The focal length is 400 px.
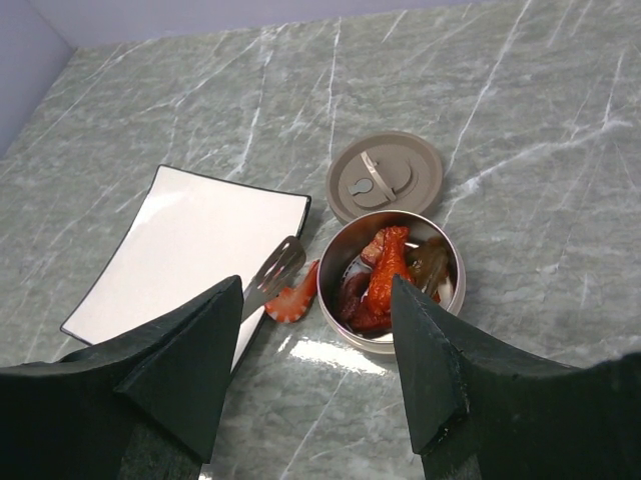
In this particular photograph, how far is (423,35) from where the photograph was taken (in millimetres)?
484

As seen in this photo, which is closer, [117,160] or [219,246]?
[219,246]

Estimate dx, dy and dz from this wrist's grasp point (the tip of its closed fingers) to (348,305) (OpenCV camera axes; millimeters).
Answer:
(21, 35, 163)

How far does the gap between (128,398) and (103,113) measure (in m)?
0.67

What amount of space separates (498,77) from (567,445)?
454mm

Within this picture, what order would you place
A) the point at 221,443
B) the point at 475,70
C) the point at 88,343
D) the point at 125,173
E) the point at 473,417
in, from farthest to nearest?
1. the point at 125,173
2. the point at 475,70
3. the point at 88,343
4. the point at 221,443
5. the point at 473,417

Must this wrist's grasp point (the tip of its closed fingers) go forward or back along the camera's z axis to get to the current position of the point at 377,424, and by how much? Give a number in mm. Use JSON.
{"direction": "forward", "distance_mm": 155}

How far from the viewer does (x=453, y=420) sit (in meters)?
0.07

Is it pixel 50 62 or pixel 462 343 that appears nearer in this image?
pixel 462 343

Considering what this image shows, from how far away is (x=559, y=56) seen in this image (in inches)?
16.17

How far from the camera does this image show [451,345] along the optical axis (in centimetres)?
8.2

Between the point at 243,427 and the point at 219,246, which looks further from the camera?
the point at 219,246

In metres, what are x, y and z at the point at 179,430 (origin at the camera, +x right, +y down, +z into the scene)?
(-0.033, 0.043, 0.087)

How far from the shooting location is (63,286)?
1.541 ft

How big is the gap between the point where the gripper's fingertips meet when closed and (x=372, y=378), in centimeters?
20.1

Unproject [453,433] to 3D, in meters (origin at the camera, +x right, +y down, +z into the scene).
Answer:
(0.024, 0.037, 0.074)

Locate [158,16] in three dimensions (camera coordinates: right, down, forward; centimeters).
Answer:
(-27.7, -36.3, 63.7)

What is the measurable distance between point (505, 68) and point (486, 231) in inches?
7.92

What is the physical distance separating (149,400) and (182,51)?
676mm

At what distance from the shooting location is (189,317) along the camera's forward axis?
10.0 cm

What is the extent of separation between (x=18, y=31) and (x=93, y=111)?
23.6 cm

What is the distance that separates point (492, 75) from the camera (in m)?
0.42

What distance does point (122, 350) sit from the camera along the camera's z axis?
79 millimetres

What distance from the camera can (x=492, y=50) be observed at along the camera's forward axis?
441mm

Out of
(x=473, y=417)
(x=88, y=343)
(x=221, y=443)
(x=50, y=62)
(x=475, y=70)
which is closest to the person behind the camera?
(x=473, y=417)

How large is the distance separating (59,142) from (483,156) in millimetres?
624

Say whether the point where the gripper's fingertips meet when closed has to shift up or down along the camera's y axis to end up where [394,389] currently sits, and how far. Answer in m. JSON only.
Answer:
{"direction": "down", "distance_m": 0.102}
